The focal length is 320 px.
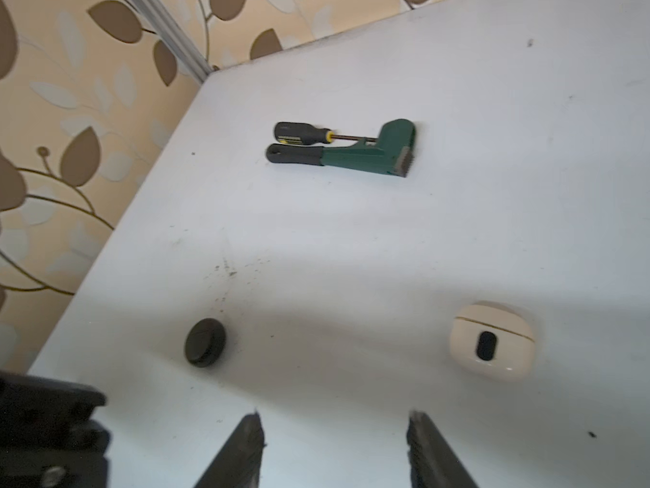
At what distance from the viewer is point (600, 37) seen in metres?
0.33

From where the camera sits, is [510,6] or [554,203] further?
[510,6]

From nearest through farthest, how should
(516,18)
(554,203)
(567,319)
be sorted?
(567,319)
(554,203)
(516,18)

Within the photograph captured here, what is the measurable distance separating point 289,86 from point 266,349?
42.3 cm

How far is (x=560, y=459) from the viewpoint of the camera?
0.633 ft

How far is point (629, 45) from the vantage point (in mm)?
306

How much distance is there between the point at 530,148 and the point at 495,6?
23.9cm

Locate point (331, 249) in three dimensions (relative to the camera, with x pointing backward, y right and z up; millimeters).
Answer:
(-351, 8, -5)

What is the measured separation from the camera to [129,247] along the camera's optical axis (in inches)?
21.51

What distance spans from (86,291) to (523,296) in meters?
0.63

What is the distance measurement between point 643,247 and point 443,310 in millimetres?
142

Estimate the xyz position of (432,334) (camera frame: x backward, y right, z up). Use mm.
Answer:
(-261, 88, -69)

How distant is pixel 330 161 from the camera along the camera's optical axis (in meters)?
0.40

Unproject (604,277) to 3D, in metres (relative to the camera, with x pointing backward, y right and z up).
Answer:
(-0.227, 0.199, -0.022)

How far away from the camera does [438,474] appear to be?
0.07 metres

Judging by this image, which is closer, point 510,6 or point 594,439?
point 594,439

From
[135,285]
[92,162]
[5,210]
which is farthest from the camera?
[92,162]

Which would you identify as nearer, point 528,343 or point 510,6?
point 528,343

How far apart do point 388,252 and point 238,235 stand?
0.21m

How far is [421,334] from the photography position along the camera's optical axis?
0.868ft

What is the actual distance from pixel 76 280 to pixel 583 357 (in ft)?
2.51

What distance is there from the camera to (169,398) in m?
0.36

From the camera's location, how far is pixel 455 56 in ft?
1.34
